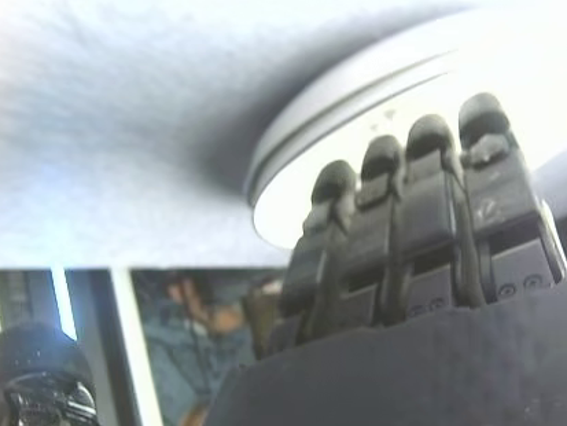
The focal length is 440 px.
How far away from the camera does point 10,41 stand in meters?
0.127

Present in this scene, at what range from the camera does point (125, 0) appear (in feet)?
0.407

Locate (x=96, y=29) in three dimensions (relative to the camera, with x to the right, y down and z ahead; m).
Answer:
(-0.053, -0.052, 0.131)

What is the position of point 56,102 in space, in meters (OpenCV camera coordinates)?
(-0.075, -0.037, 0.153)

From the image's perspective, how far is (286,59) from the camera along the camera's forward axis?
0.528ft

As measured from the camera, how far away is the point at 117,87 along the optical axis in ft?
0.504

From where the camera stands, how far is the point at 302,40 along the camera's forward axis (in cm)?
15.3

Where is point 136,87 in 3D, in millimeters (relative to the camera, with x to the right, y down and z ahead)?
(-50, -43, 156)

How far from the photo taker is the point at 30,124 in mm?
160

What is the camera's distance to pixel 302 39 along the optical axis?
15.3cm

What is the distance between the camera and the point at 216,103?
17.5 cm

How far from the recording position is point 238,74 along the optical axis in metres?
0.162
